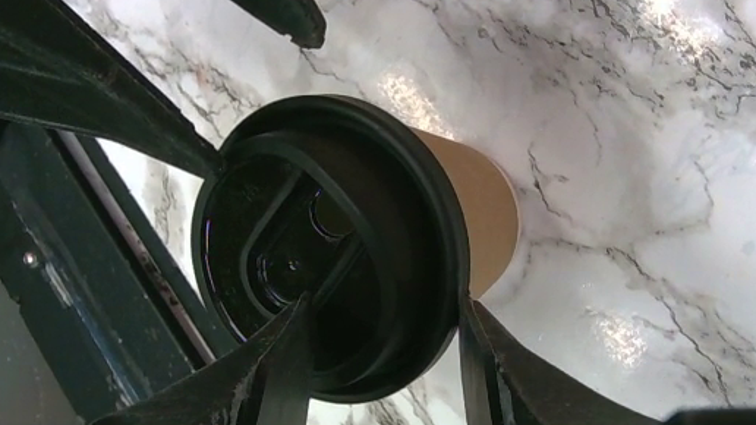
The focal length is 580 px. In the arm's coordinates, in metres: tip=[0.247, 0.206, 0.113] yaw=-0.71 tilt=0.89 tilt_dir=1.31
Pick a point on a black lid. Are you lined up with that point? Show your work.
Black lid: at (368, 180)
Spot straight below the gripper: (386, 315)
Offset right in the picture ≈ 0.000 m
Offset up in the picture ≈ 0.034 m
Picture right, in the arm's axes = (cos(yaw), sin(yaw)) = (cos(-0.71), sin(-0.71)) = (0.758, -0.652)
Picture up, in the arm's axes = (-sin(yaw), cos(yaw)) = (0.652, 0.758)
Move = offset right · picture right + offset up · picture up = 0.000 · (0.758, -0.652) + 0.034 · (0.652, 0.758) = (0.022, 0.026) m
Target = tip + move = (0.247, 0.206) + (0.022, 0.026) = (0.269, 0.232) m
Length of the move = √(0.022² + 0.026²) = 0.034 m
Lined up (within 0.02 m)? 0.034 ≥ 0.02, so no
